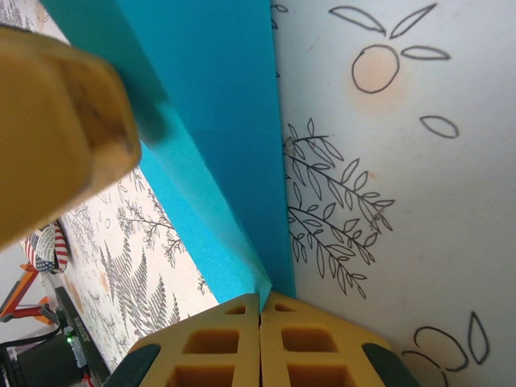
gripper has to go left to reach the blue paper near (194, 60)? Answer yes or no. Yes.
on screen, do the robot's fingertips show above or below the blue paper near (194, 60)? Below.
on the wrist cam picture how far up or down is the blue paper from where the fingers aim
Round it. Up 0.07 metres.
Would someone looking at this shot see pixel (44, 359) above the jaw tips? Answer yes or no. No.
